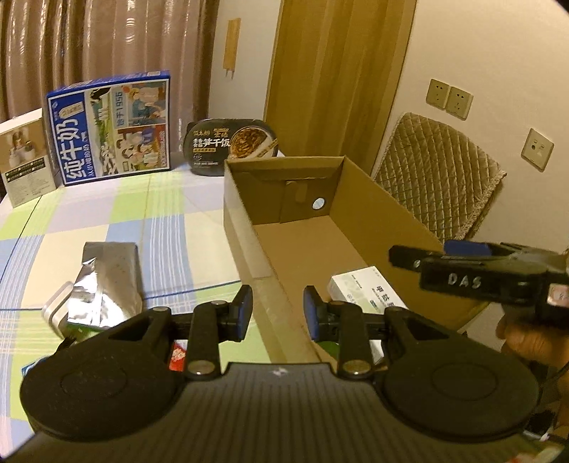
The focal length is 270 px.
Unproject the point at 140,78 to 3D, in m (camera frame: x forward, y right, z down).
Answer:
(0.408, -0.272, -0.289)

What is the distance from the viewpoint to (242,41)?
757 mm

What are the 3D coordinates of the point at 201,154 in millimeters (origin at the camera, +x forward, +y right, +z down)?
(541, -169, -157)

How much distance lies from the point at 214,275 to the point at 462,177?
683 millimetres

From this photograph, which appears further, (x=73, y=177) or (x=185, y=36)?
(x=185, y=36)

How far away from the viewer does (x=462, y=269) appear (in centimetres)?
11.8

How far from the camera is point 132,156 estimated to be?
0.50m

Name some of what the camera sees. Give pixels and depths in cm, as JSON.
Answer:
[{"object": "checked tabletop", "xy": [160, 214], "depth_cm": 44.8}]

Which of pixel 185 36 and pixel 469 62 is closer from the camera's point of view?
pixel 469 62

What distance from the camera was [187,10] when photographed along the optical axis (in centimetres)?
92.1

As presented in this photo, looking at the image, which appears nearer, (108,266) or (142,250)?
(108,266)

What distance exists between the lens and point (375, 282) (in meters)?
0.31

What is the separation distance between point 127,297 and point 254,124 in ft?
1.41

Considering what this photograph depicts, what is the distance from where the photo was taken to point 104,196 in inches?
18.01

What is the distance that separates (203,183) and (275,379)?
529mm

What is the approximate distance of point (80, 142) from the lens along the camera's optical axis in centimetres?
42.1

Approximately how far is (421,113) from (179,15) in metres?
1.19

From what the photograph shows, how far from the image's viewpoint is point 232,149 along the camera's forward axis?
1.816ft
